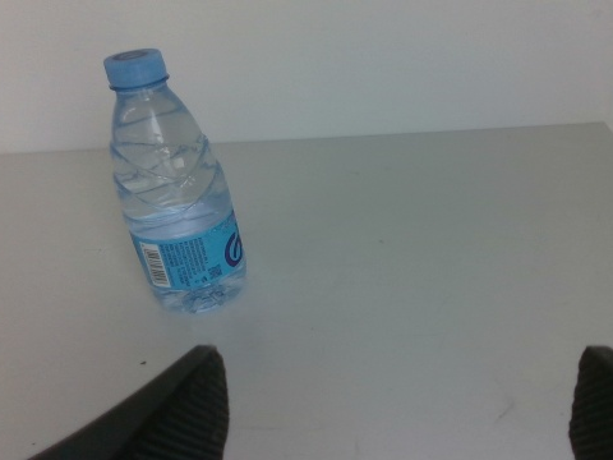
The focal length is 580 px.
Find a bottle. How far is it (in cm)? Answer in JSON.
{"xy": [169, 174], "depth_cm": 33.7}
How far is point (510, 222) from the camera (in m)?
0.46
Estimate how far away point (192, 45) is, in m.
0.58
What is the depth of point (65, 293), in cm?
42.1
